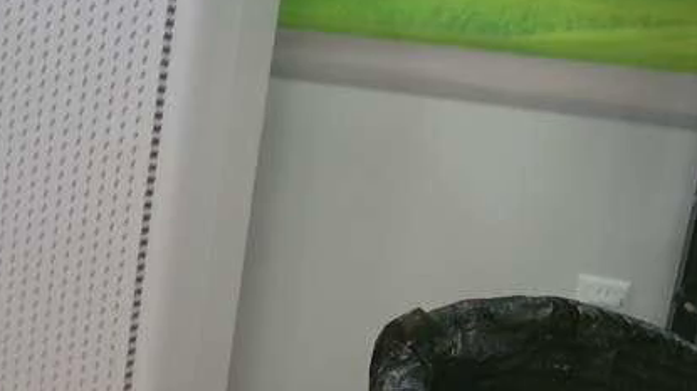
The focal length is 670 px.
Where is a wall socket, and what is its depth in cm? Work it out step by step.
Pixel: (598, 291)
Edges: (576, 287), (627, 296)
Span in pixels = √((627 − 576)² + (296 − 287)²) = 52 px
True span ≈ 8.5 cm
Distance from the camera = focal length × true span ÷ span in pixels = 670 × 8.5 ÷ 52 = 109.5 cm
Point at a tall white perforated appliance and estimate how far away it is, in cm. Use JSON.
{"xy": [42, 42], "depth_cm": 72.0}
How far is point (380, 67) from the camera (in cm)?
113.0
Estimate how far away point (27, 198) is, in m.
0.744
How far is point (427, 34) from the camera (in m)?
1.109
